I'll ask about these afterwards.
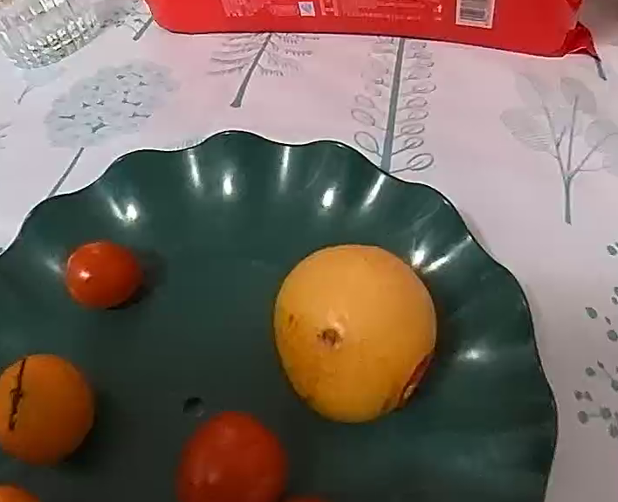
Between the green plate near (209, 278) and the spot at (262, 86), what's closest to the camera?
The green plate near (209, 278), it seems.
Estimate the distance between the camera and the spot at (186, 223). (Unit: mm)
The spot at (186, 223) sits about 229 mm away.
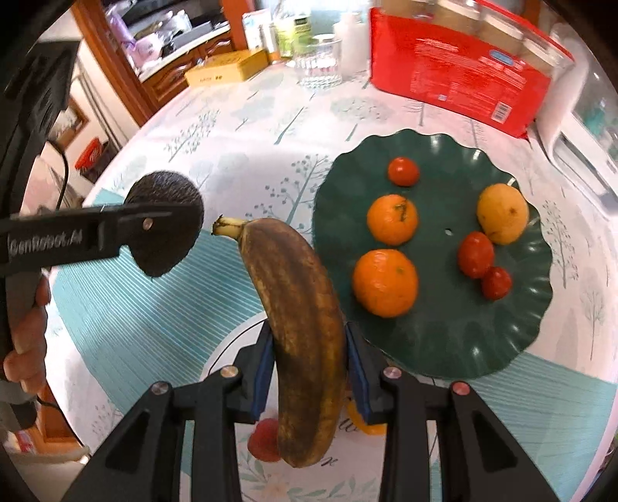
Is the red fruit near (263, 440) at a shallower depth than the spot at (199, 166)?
Yes.
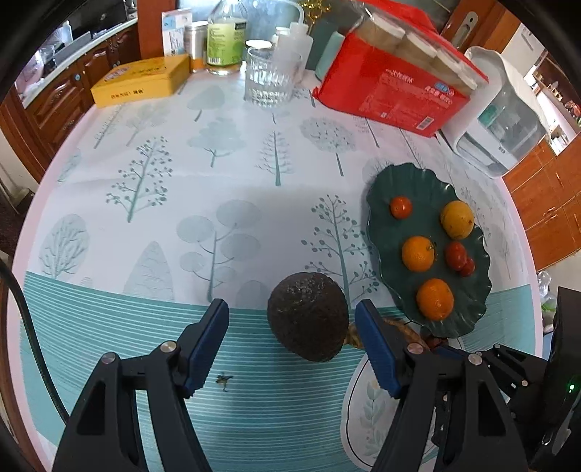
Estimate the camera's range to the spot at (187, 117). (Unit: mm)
About 262 mm from the camera.
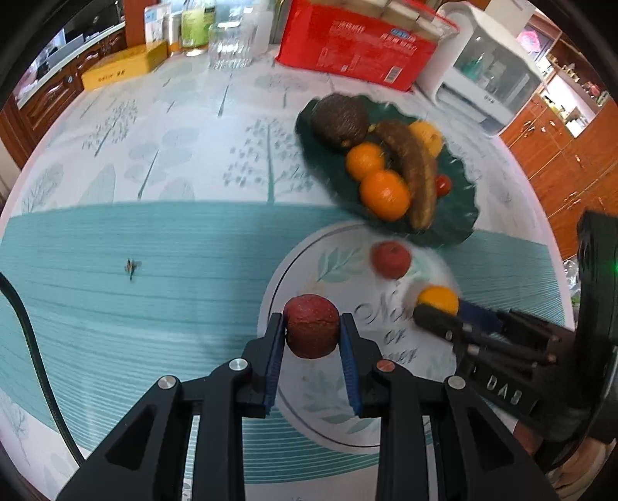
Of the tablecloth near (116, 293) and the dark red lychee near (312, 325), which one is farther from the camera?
That would be the tablecloth.
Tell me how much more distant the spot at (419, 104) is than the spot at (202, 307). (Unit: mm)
223 mm farther.
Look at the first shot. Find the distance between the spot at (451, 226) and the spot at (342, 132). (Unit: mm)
~95 mm
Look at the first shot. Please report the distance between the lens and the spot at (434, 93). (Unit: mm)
Estimated at 287 mm.
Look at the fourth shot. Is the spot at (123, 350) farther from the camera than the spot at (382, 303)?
No.
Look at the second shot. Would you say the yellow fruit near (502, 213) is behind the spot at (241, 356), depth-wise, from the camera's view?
Yes.
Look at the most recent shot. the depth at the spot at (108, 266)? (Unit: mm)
The depth is 147 mm.
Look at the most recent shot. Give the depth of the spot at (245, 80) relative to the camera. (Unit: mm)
Maybe 281 mm.
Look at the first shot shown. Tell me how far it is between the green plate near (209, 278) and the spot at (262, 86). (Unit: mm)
roughly 138 mm
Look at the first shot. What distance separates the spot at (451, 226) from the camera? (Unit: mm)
200 mm, roughly.
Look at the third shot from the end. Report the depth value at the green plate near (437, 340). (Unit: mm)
That's 151 mm.
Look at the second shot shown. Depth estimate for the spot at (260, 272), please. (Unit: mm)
Around 107 mm.
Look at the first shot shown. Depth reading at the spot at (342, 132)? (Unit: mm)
The camera is 272 mm from the spot at (342, 132).
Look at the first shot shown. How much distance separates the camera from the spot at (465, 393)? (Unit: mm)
It's roughly 171 mm from the lens.
